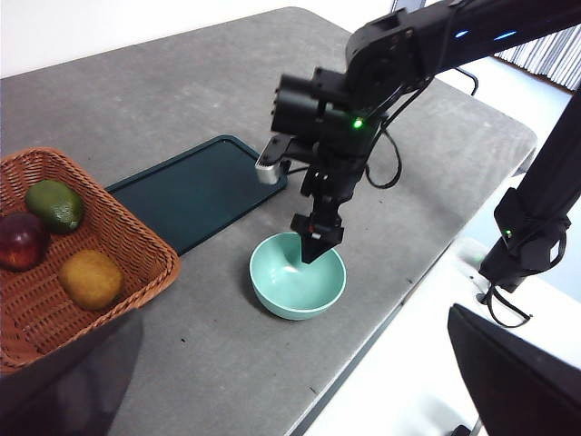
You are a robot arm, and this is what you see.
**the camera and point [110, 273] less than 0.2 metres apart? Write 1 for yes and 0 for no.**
0

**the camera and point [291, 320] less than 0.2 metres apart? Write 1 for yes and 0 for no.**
0

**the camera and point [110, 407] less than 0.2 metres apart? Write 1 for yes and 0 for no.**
1

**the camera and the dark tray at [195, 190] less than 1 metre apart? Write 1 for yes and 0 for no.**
1

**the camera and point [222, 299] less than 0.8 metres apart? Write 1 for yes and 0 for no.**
1

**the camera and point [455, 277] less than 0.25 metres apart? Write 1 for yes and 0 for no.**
0

